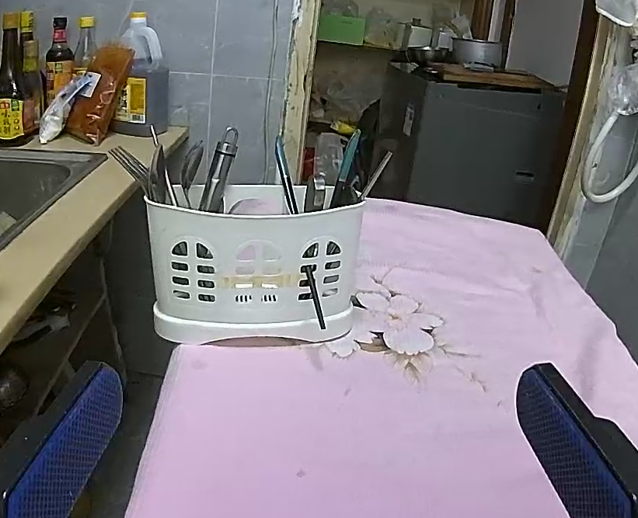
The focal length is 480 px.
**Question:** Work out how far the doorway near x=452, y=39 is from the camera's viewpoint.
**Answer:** 157.8 centimetres.

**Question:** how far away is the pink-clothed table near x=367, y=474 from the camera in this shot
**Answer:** 31.4 centimetres.

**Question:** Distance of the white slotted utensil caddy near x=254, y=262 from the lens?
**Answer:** 38.6 centimetres.

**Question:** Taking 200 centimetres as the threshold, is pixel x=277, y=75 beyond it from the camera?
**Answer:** No.

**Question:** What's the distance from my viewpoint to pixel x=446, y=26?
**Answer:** 200.5 centimetres.

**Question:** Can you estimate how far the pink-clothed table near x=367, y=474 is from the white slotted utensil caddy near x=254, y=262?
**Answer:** 18.8 centimetres.

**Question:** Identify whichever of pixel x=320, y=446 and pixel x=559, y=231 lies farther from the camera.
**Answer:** Pixel x=559, y=231.

